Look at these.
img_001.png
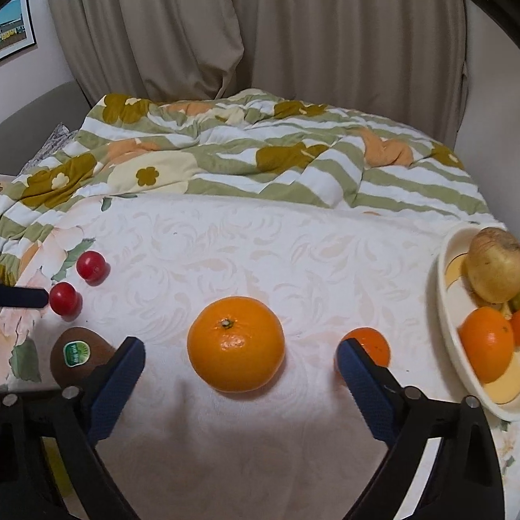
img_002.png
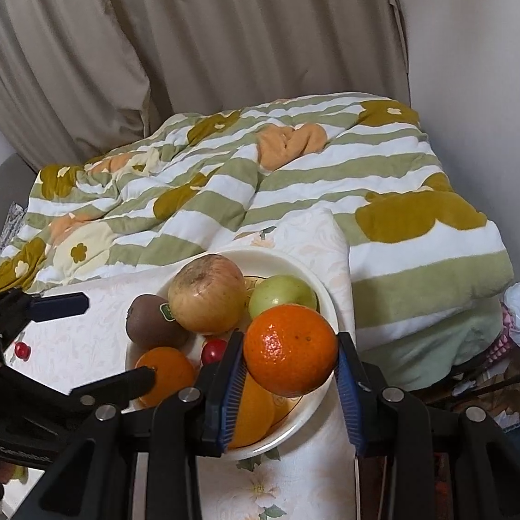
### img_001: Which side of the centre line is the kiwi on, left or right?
left

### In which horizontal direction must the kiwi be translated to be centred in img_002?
right

